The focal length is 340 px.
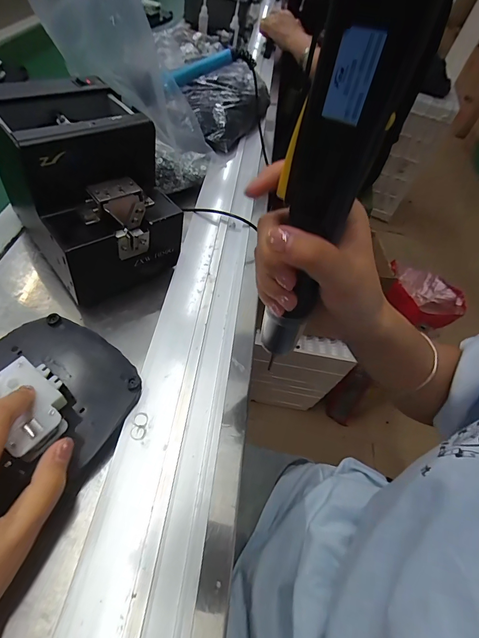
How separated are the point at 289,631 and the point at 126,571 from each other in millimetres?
175

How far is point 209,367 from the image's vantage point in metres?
0.304

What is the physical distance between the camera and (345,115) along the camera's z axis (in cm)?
15.4

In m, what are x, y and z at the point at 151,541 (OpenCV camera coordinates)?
(-0.057, 0.143, 0.218)

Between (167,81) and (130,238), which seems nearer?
(130,238)

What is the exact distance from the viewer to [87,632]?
7.47 inches

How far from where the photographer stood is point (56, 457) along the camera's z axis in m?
0.205

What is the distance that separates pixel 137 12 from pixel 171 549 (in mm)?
521

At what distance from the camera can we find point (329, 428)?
3.774 ft

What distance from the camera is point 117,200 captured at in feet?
1.027

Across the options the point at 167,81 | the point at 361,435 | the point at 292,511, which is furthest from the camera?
the point at 361,435

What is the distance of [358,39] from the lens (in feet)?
0.439

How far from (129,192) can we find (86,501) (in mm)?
266

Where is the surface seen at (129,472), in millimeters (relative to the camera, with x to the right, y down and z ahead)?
(-80, 111, 242)

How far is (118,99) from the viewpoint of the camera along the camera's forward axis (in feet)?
1.130

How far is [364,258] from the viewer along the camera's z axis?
21.9 centimetres

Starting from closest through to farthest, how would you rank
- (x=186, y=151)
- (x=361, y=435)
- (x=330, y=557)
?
(x=330, y=557) → (x=186, y=151) → (x=361, y=435)

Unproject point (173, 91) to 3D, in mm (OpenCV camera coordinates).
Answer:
(-90, -307, 448)

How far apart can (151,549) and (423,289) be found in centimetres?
94.4

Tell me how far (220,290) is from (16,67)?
717 millimetres

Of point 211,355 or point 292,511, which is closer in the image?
point 211,355

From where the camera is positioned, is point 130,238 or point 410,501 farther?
point 130,238

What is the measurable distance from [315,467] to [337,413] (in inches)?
29.57
